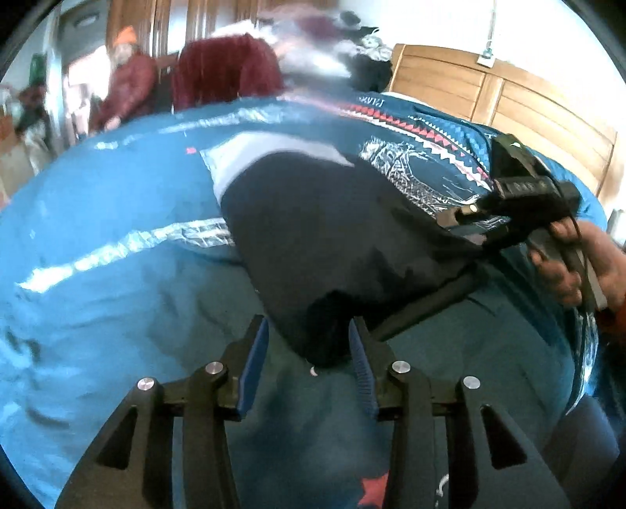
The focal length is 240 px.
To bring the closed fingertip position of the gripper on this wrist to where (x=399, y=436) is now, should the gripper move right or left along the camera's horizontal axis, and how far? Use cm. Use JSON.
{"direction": "right", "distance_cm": 2.3}

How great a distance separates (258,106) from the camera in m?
0.83

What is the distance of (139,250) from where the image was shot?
21.0cm

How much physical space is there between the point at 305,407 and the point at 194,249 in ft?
0.58

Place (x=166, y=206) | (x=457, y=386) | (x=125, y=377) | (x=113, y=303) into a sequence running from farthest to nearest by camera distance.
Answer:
(x=166, y=206), (x=113, y=303), (x=125, y=377), (x=457, y=386)

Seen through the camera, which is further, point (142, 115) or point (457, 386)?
point (142, 115)

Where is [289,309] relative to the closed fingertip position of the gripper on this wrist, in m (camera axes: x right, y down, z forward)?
(-0.015, -0.001, 0.035)

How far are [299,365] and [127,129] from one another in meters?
1.01

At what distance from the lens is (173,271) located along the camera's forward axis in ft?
0.65

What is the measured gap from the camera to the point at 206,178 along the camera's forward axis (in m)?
0.33

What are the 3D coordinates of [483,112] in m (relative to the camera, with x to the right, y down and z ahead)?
(0.786, -0.681, 0.727)

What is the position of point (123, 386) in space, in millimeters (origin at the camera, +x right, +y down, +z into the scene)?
(-131, 87, 112)

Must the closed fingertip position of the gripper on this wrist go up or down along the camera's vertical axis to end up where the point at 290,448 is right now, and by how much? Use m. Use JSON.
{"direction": "down", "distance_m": 0.079}

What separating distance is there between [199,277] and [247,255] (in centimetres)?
4.9

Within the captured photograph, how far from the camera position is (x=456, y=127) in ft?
1.83

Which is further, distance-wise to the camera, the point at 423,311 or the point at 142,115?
the point at 142,115

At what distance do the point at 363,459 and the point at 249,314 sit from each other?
13.5 centimetres

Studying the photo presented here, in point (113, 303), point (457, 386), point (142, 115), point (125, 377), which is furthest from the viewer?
point (142, 115)

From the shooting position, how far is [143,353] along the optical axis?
5.30 inches

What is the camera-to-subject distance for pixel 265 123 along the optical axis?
59.6 centimetres

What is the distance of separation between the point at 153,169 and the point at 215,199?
0.19m

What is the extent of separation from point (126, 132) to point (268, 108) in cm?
55.5

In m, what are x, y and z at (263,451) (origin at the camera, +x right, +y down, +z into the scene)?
(-0.029, 0.114, 0.110)

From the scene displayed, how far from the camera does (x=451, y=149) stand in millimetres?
539

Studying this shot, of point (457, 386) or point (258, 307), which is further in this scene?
point (258, 307)

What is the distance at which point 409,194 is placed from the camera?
36.2 centimetres

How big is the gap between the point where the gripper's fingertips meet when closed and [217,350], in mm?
75
